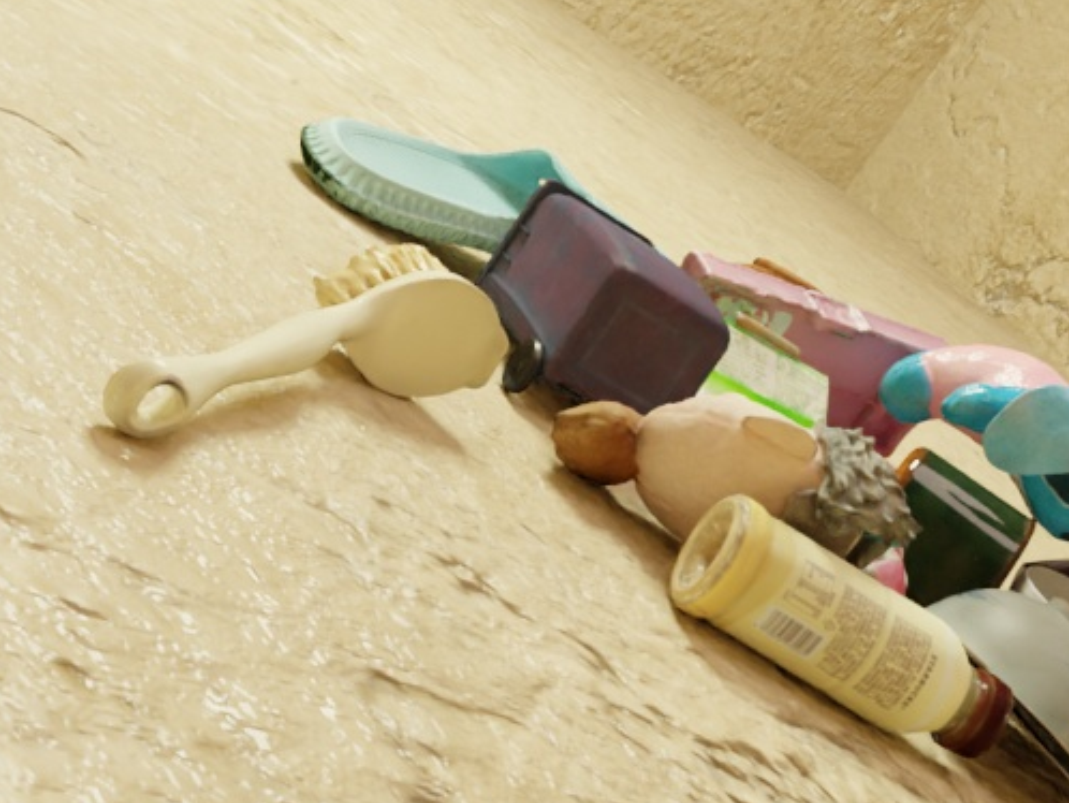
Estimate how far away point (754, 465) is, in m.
0.880
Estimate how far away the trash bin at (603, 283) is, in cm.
104.5
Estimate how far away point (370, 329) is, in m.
0.719
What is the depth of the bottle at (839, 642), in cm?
87.2
